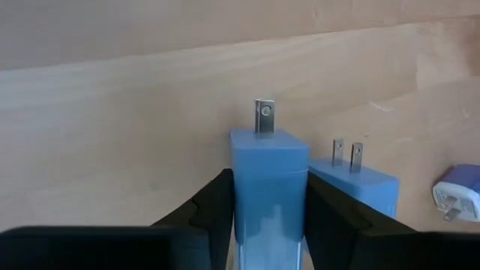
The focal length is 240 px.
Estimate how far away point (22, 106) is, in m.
0.094
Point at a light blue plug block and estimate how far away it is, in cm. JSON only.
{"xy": [271, 158], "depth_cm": 8.3}
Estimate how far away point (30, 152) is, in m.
0.097
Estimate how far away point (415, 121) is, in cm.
18.3
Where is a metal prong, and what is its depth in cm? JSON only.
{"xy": [357, 146], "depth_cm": 15.3}
